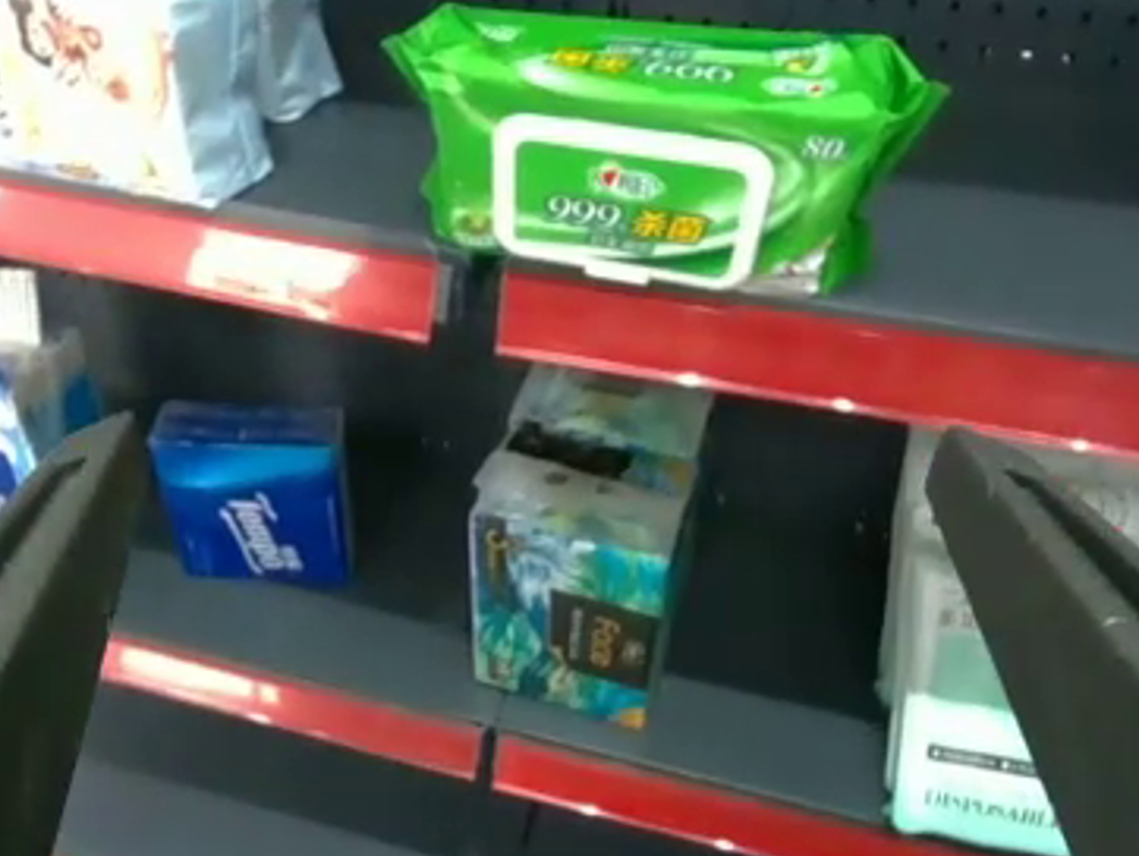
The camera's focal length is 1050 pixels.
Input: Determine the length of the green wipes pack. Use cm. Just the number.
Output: 18.4
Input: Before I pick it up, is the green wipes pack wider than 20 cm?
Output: No.
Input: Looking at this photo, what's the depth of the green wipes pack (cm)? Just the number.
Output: 41.7
